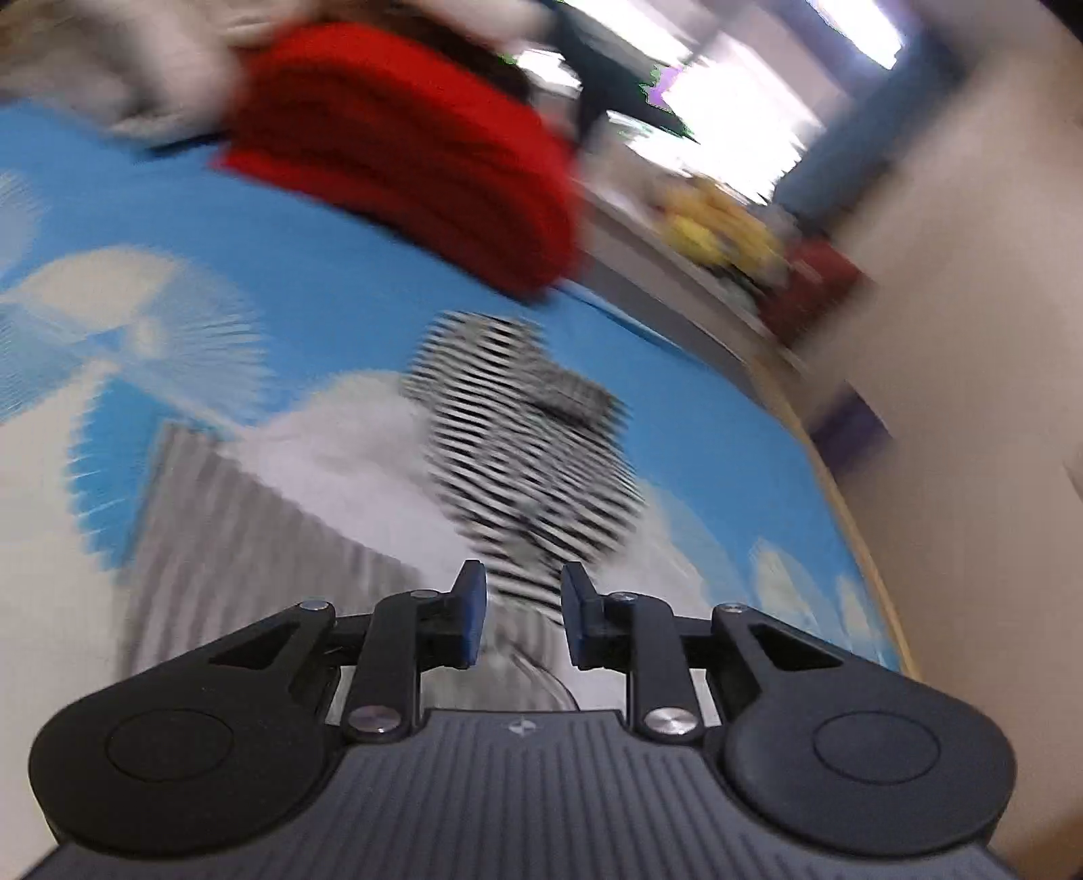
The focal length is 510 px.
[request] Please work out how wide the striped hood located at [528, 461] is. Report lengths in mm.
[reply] 285 mm
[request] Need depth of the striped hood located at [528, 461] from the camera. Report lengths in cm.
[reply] 51.4 cm
